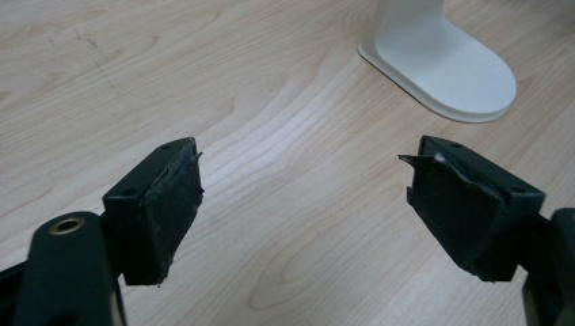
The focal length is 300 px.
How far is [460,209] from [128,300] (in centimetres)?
15.9

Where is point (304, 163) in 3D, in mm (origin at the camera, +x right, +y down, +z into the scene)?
(12, 0, 204)

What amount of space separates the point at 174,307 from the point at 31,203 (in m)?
0.107

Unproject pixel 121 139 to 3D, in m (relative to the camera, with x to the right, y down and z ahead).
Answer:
(-0.114, -0.016, 0.200)

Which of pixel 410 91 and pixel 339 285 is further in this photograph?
pixel 410 91

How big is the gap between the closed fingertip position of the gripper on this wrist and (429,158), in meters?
0.043

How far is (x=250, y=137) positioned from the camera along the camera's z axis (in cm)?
21.1

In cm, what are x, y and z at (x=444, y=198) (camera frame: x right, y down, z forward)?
(4.8, 1.1, 8.9)

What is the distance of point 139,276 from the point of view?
7.5 centimetres

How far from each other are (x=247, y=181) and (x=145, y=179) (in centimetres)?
11.8

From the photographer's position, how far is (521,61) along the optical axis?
0.288m

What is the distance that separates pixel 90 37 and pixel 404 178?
278 mm

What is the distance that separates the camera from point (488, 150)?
8.91 inches

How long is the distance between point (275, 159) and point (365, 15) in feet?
0.650

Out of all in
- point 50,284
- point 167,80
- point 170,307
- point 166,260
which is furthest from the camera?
point 167,80

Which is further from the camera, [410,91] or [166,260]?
[410,91]

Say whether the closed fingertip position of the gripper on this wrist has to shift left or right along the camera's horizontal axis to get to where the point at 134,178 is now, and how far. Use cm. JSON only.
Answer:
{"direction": "left", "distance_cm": 4.5}

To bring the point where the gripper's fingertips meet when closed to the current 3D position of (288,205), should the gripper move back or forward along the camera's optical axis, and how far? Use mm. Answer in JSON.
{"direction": "forward", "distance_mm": 79}

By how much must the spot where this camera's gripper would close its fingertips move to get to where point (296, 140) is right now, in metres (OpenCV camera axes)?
(0.002, -0.012, 0.105)

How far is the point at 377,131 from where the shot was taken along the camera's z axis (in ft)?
0.739

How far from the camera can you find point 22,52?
23.1 centimetres

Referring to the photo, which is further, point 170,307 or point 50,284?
point 170,307

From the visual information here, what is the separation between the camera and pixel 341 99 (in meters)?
0.238

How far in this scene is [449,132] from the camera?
232 mm

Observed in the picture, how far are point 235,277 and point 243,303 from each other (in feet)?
0.046

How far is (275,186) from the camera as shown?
19.3 cm

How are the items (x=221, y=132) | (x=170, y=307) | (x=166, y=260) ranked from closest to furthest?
1. (x=166, y=260)
2. (x=170, y=307)
3. (x=221, y=132)
